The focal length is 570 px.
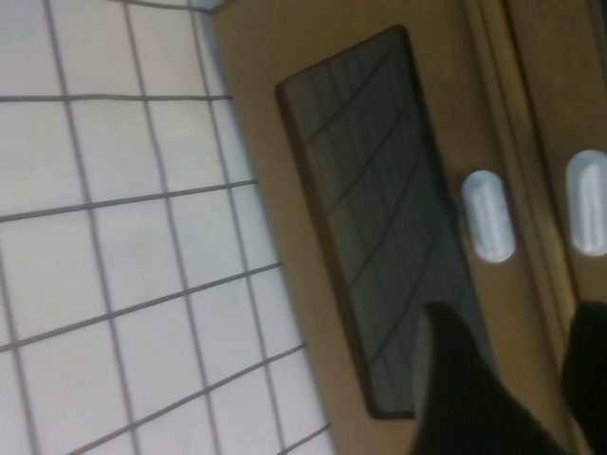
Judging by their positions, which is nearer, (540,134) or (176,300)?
(540,134)

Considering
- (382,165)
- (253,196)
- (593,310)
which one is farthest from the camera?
(253,196)

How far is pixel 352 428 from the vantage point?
321 millimetres

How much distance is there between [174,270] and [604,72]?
20.3cm

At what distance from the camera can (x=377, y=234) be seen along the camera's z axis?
28.8cm

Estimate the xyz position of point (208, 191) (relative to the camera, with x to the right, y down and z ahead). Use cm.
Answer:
(-4.7, -2.3, 30.9)

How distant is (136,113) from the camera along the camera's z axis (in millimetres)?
287

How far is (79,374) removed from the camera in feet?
0.795

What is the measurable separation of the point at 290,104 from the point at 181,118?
0.192 ft

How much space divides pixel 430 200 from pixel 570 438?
0.384 feet

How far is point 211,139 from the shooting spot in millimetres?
317

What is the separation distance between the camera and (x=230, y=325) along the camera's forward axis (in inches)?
11.90

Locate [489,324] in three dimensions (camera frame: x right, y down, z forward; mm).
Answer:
(86, 40, 255)

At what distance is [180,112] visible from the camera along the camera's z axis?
30.6 cm

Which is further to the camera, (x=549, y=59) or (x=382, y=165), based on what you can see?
(x=382, y=165)

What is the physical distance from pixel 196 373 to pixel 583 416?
20.2 centimetres

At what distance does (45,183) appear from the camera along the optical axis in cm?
24.9

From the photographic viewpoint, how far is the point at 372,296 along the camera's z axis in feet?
0.972

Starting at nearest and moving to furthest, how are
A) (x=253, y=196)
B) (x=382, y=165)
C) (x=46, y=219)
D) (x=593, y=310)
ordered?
(x=593, y=310)
(x=46, y=219)
(x=382, y=165)
(x=253, y=196)

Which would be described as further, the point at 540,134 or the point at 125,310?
the point at 125,310

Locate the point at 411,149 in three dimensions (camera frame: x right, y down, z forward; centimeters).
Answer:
(5.3, -3.9, 26.5)

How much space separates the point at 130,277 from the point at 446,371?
0.207 metres
